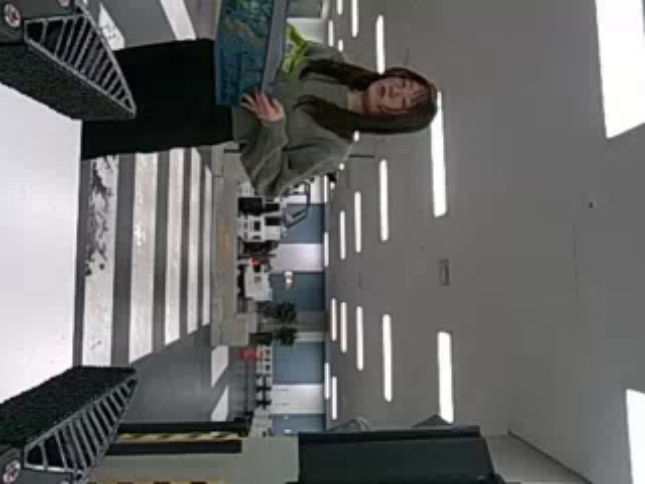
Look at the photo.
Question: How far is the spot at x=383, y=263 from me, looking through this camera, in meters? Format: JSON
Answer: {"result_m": 6.933}

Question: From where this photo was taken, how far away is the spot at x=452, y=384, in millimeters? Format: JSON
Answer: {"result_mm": 4143}

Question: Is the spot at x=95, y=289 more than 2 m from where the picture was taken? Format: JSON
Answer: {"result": true}

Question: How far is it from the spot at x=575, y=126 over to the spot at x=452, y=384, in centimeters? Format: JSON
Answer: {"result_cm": 258.6}

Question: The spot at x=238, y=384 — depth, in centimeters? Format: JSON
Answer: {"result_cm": 972.3}

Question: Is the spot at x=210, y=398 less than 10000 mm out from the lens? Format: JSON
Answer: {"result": true}

